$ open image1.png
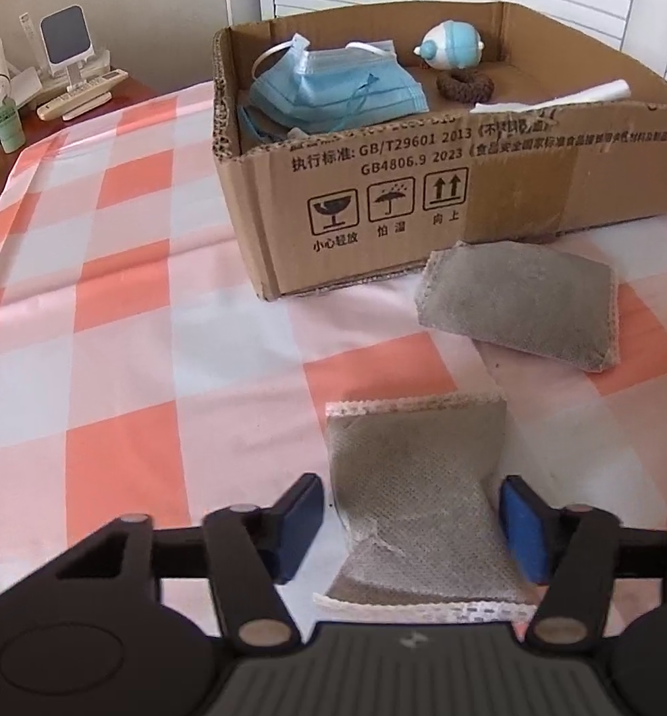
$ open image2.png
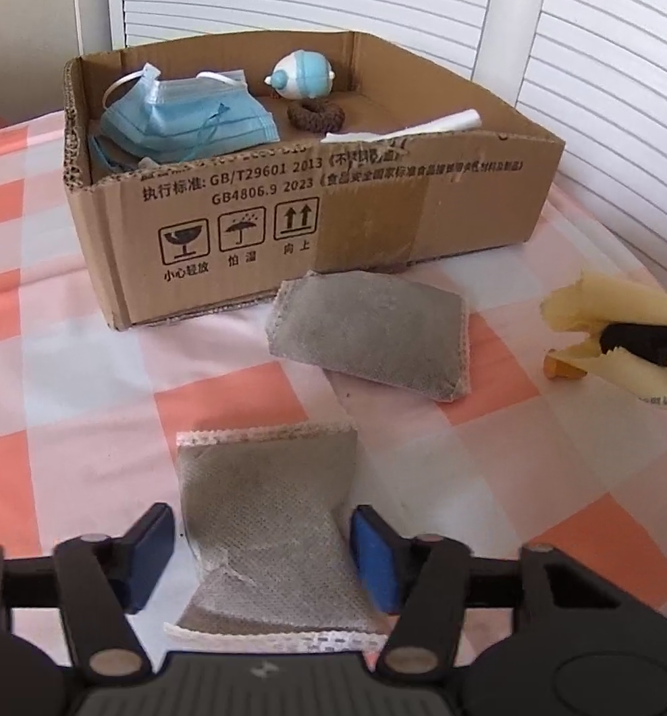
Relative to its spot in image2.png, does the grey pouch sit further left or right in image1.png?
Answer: right
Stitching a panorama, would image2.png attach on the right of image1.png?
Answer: yes
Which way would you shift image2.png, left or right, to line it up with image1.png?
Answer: right
